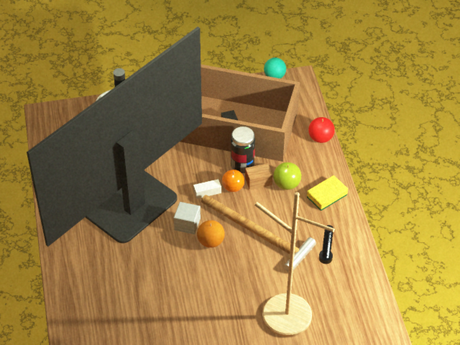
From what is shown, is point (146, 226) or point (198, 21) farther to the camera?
point (198, 21)

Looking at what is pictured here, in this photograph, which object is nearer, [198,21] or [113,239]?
[113,239]

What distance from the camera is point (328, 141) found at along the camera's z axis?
3066 millimetres

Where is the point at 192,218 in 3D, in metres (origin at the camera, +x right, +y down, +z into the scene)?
(-0.096, 0.119, 2.814)

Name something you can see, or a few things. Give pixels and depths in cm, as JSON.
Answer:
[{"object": "monitor", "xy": [119, 149], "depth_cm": 269.4}, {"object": "ball", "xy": [274, 67], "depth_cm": 317.8}]

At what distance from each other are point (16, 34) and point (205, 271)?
217.6 centimetres

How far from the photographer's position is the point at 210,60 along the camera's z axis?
4490 millimetres

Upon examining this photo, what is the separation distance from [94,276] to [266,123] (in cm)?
69.8

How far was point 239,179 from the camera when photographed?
9.546ft

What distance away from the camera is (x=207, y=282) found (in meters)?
2.749

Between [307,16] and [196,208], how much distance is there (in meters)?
2.034

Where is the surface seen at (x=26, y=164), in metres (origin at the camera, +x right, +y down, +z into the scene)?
(-0.776, -0.032, 4.115)

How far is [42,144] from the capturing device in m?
2.450

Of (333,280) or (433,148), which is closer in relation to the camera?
(333,280)

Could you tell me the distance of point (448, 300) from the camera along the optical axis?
3.720 metres

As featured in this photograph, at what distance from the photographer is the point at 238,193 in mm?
2941

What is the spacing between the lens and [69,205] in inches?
105.20

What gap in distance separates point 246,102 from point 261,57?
138.6 cm
